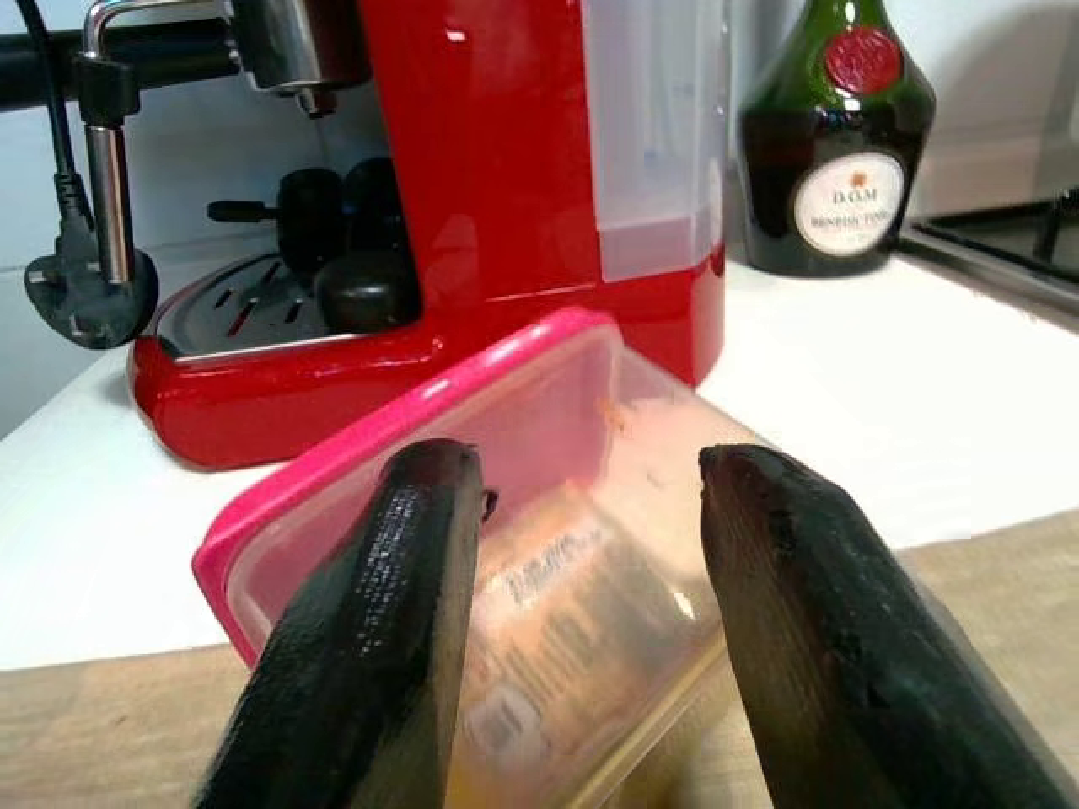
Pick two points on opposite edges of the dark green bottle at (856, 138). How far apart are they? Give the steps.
Real size ≈ 9.7 cm
Endpoints: (737, 138), (926, 138)
Size in pixels = 926 − 737 = 189 px
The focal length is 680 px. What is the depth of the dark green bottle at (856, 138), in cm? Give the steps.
Depth = focal length × real size / size in pixels = 680 × 9.7 / 189 = 34.9 cm
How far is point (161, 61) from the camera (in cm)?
28.0
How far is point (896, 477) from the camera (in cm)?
21.2
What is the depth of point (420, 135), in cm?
22.5
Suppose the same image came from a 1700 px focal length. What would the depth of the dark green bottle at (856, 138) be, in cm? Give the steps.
Depth = focal length × real size / size in pixels = 1700 × 9.7 / 189 = 87.2 cm
